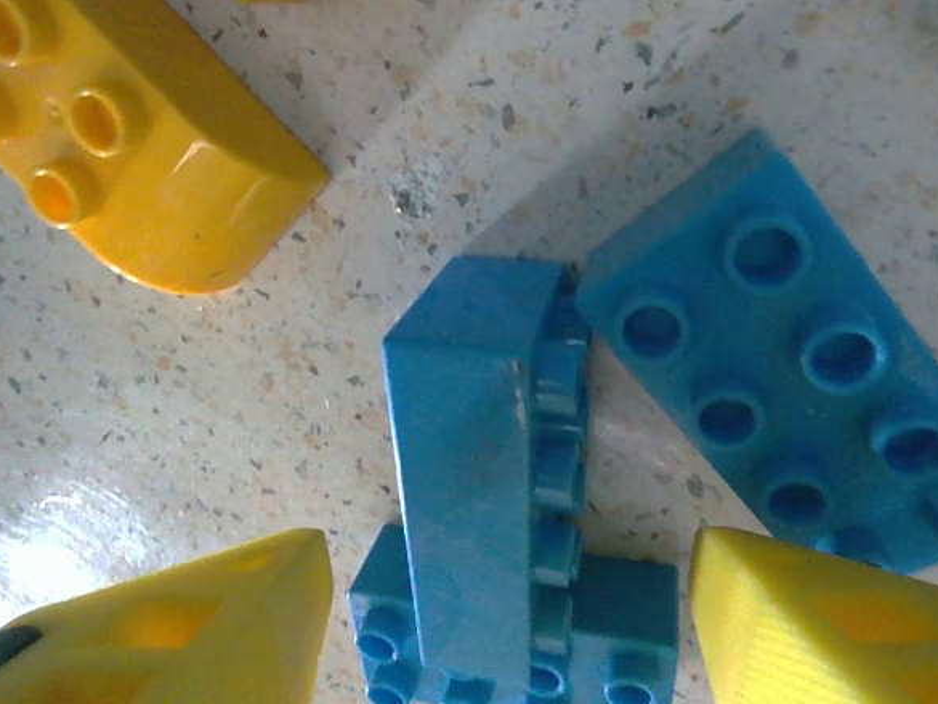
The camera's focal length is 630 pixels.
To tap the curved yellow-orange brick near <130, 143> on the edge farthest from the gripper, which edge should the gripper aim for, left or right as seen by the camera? left
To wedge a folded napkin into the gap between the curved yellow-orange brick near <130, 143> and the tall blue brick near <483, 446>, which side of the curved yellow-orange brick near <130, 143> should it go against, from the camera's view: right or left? right
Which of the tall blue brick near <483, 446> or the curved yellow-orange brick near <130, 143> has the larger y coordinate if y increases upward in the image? the curved yellow-orange brick
